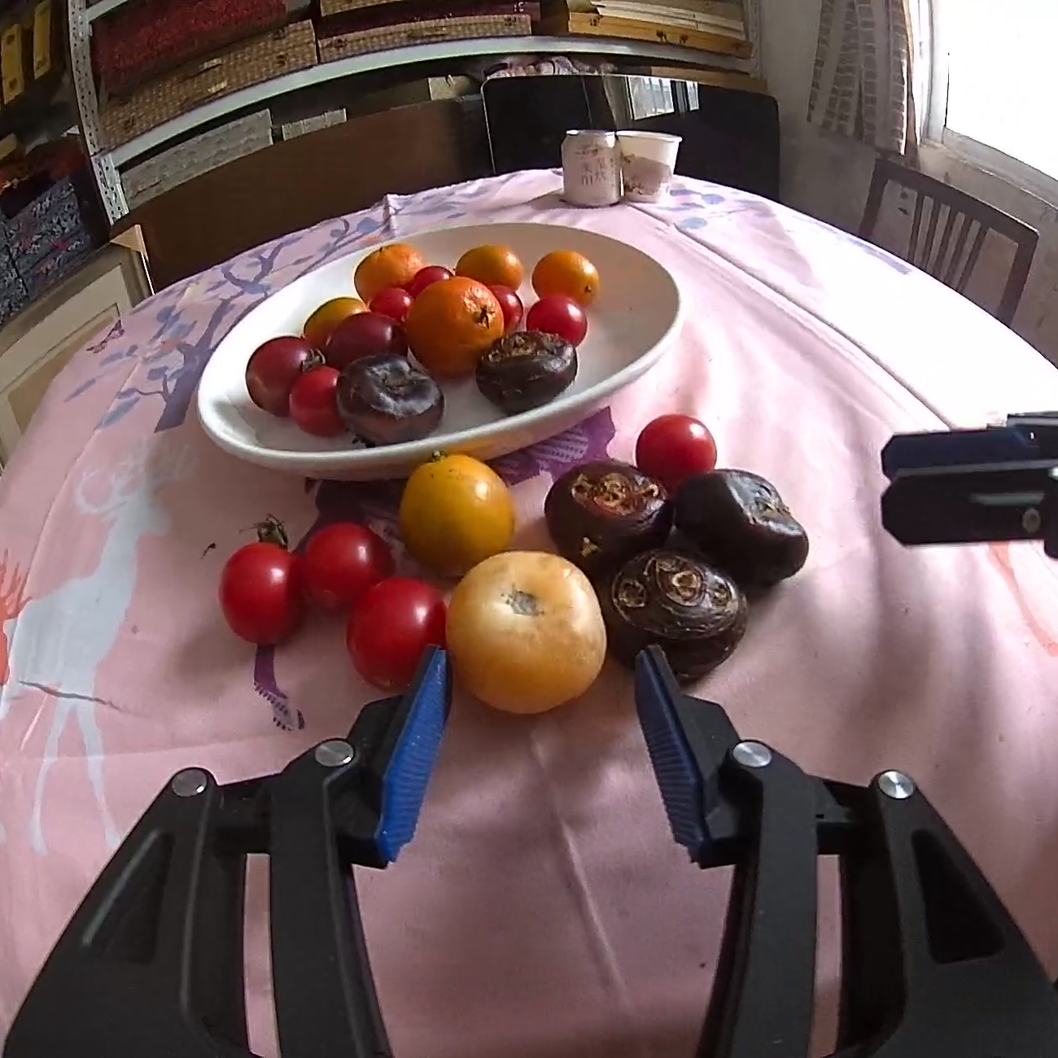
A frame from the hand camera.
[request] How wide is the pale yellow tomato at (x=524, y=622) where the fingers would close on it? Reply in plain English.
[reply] 4.0 cm
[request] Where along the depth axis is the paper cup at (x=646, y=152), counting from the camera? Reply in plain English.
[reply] Approximately 42.4 cm.
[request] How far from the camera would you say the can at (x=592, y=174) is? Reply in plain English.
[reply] Looks like 43.9 cm.
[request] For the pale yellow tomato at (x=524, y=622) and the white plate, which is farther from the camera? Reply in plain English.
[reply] The white plate, I'd say.
